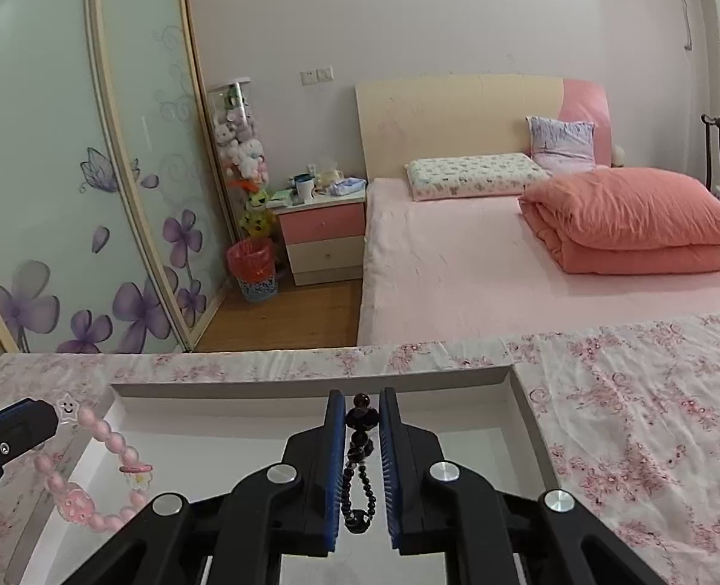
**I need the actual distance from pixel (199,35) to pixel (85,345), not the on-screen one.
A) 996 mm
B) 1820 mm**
B)

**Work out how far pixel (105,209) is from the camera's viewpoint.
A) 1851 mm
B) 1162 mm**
B)

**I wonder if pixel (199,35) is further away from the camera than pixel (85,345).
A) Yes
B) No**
A)

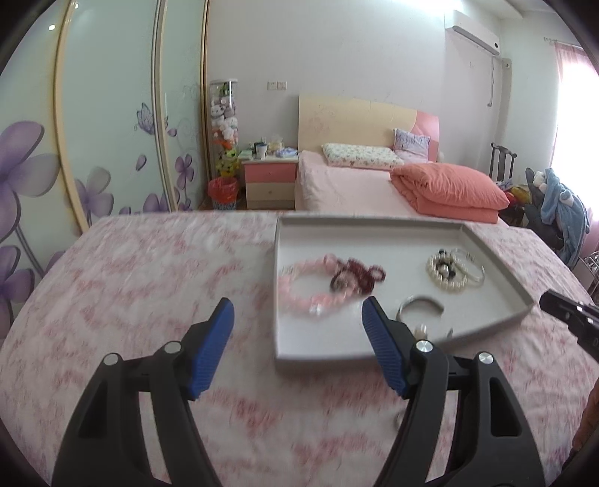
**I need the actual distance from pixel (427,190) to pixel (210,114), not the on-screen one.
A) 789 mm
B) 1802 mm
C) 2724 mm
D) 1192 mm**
B)

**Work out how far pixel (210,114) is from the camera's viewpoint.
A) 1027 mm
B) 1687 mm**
B)

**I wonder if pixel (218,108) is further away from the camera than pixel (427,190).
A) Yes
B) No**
A)

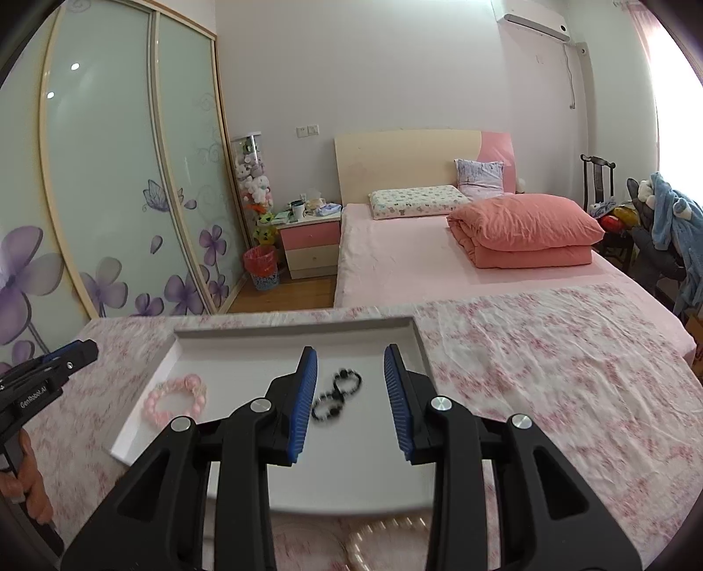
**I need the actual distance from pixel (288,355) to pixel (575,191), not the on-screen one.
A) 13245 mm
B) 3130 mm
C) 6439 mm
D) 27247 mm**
B)

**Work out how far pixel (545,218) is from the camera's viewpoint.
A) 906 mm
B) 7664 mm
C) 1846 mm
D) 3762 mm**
A)

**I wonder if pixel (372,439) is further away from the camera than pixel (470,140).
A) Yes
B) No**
B)

